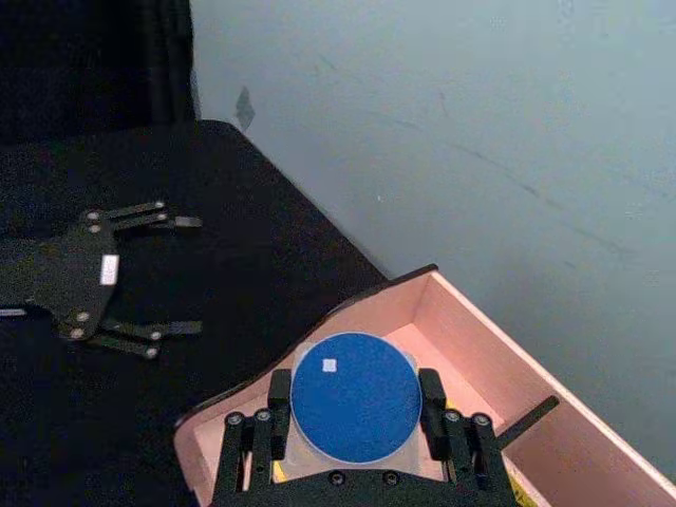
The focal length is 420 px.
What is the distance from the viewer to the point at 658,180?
0.791 feet

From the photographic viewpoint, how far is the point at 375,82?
0.41 m

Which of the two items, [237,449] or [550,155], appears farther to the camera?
[550,155]

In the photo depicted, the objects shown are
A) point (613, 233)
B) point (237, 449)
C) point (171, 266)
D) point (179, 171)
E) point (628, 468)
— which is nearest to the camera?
point (237, 449)

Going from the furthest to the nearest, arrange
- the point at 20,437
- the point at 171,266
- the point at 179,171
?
1. the point at 179,171
2. the point at 171,266
3. the point at 20,437

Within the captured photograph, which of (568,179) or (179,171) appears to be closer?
(568,179)

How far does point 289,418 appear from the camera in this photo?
5.68 inches

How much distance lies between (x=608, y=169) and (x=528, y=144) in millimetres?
57

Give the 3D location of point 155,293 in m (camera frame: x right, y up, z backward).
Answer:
(-0.181, -0.040, -0.418)

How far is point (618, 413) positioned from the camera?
1.007 feet

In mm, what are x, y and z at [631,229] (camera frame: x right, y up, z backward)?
(188, 15, -262)

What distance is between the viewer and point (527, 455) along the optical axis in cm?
26.3

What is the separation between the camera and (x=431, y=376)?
0.501ft

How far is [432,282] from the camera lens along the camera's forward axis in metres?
0.29

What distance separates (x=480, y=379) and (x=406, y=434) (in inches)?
5.95

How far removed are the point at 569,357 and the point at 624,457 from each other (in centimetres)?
13.0

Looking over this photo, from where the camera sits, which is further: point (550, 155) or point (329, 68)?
point (329, 68)

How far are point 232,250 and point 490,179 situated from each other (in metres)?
0.29

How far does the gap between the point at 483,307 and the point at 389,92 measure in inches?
8.77

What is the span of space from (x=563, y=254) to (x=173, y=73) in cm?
75.3

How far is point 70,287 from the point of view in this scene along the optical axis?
9.57 inches

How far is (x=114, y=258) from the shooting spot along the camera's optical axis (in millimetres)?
260

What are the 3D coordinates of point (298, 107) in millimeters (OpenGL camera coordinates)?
(-48, 192, -542)
